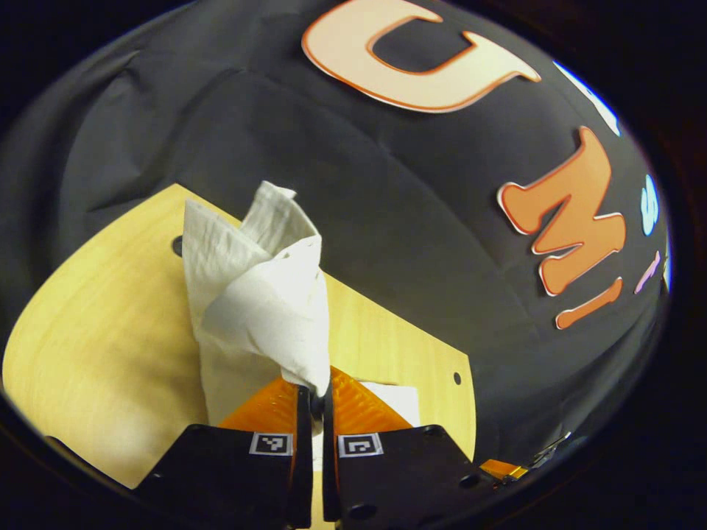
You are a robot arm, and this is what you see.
Along the camera's viewing axis, the spot at pixel (468, 227) is 39 cm out.
Along the camera's viewing axis, the spot at pixel (491, 259) is 43 cm out.
Along the camera's viewing axis, the spot at pixel (459, 375) is 68 cm out.
